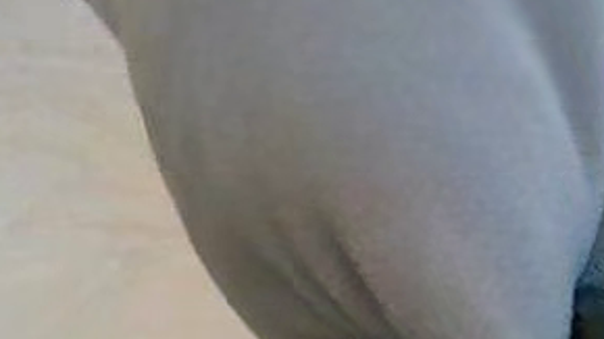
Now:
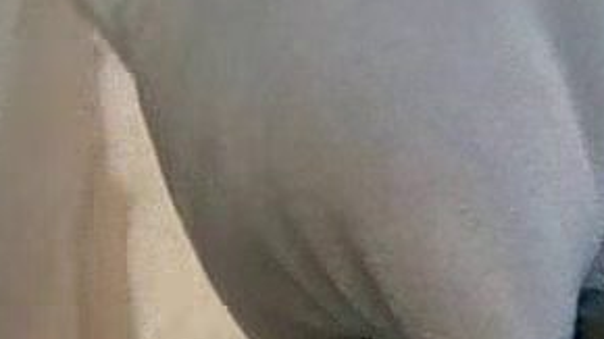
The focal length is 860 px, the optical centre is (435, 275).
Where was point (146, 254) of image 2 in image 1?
out of view
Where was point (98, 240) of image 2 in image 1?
out of view
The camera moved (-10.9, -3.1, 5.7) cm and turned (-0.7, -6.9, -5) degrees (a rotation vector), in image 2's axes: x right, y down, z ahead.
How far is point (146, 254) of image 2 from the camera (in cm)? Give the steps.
In image 1: out of view, so can't triangulate
Depth by eye ≈ 48.5 cm
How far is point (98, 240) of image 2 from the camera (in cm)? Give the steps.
In image 1: out of view, so can't triangulate
Depth by eye ≈ 48.5 cm
